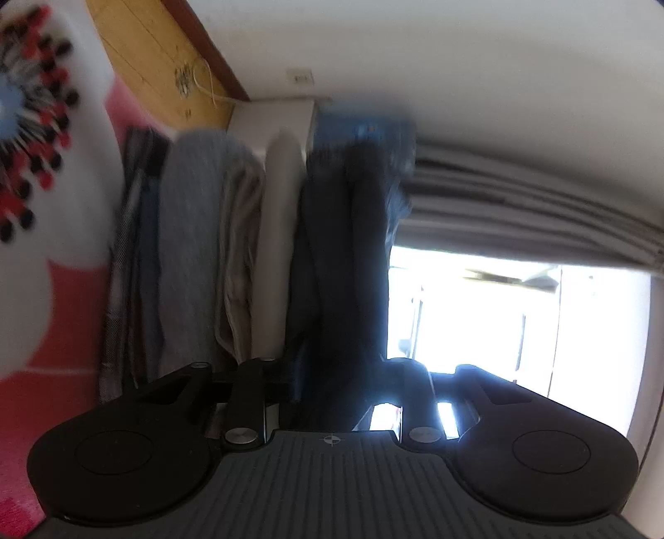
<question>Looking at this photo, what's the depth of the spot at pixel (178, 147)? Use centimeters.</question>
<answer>~14.5 centimeters</answer>
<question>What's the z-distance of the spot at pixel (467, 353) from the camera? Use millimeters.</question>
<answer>~2723 millimeters</answer>
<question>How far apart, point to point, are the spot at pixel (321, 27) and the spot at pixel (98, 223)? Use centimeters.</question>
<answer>~83.4 centimeters</answer>
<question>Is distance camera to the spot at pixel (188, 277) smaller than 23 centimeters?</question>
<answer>yes</answer>
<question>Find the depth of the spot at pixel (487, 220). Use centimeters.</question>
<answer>~109.9 centimeters</answer>
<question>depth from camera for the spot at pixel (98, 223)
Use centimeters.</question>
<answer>~14.0 centimeters</answer>
